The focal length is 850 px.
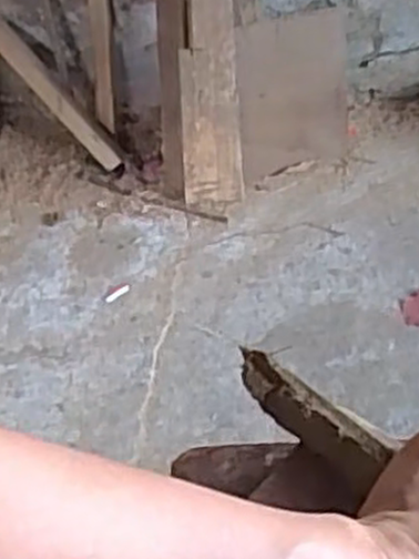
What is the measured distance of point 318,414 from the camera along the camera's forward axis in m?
0.422

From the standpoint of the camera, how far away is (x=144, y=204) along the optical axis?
168.8cm

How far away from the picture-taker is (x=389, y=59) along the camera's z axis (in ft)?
5.748

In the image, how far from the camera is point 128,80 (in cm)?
180.4

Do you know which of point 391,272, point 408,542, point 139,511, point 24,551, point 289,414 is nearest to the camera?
point 24,551

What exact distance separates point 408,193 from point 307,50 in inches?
13.67

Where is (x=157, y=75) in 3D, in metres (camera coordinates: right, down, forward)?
(-0.109, -0.429, 1.778)

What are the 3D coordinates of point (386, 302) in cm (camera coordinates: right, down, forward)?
(31.8, 4.0, 153.1)

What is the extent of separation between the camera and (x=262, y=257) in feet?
5.238

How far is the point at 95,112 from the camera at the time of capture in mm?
1818

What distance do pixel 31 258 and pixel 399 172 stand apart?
0.741 meters

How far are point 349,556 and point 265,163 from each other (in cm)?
140.2

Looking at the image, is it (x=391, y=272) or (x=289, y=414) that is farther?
(x=391, y=272)

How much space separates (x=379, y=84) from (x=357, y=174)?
23.4 cm

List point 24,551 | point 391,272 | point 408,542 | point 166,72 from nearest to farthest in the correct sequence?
1. point 24,551
2. point 408,542
3. point 391,272
4. point 166,72

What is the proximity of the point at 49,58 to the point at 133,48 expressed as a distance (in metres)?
0.173

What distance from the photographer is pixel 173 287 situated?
1.575 m

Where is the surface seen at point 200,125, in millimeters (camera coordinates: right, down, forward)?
(-18, -286, 1572)

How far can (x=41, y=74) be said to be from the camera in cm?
170.2

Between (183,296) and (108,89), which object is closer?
(183,296)

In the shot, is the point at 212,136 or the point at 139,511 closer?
the point at 139,511

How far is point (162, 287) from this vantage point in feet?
5.178
